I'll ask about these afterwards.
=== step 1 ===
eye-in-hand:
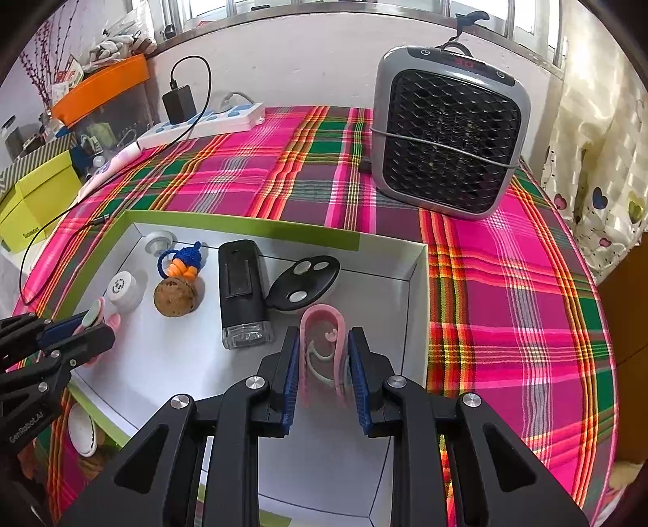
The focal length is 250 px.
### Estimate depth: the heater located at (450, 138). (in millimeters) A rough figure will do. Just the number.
136

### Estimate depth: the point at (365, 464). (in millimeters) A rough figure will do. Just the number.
93

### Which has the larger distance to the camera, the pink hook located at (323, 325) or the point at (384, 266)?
point at (384, 266)

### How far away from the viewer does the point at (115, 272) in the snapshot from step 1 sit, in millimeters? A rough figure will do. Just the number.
166

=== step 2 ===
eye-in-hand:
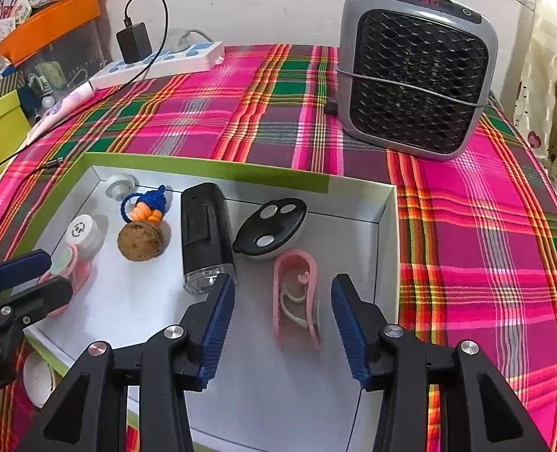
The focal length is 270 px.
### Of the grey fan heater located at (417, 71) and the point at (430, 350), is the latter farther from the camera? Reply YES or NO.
NO

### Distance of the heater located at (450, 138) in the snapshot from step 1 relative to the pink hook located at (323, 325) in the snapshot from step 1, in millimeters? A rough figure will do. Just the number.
147

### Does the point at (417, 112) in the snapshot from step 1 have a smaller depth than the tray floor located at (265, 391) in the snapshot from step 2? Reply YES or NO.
NO

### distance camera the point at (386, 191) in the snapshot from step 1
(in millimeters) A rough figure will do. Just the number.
194

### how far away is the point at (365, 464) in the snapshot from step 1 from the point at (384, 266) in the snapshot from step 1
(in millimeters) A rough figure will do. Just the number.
113

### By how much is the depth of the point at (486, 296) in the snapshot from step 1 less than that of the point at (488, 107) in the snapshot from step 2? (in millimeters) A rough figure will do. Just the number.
119

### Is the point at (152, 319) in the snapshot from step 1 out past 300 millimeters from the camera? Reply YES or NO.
NO

